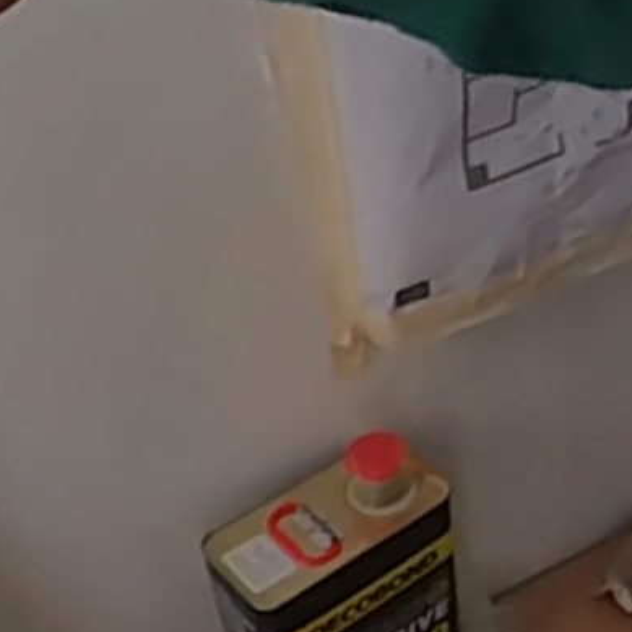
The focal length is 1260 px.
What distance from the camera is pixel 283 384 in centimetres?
88.6

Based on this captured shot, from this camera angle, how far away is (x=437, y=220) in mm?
801

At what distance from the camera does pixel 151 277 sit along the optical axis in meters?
0.82

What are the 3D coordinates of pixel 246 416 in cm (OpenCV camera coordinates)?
(-4.9, 7.1, 89.1)

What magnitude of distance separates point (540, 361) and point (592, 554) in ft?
0.77

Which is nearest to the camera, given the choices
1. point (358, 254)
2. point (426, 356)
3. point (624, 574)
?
point (358, 254)

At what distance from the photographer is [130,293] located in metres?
0.83

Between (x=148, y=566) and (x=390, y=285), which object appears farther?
(x=148, y=566)

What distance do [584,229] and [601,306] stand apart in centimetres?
11.7

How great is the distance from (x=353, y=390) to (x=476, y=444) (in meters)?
0.15

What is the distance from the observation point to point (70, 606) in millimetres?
905

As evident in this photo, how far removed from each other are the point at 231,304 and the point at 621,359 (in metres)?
0.35

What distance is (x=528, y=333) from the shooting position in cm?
93.1

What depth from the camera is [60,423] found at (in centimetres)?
86.0

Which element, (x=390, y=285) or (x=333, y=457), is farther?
(x=333, y=457)

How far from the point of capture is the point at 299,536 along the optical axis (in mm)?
861

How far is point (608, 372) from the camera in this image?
1.01 metres

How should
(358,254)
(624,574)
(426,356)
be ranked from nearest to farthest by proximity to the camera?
1. (358,254)
2. (426,356)
3. (624,574)

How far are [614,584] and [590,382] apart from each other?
0.18m

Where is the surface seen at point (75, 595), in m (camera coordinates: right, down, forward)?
(-0.172, 0.200, 0.905)

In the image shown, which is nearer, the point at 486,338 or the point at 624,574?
the point at 486,338

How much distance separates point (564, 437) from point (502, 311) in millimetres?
219

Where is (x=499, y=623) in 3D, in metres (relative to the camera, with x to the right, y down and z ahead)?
(0.151, 0.254, 1.020)
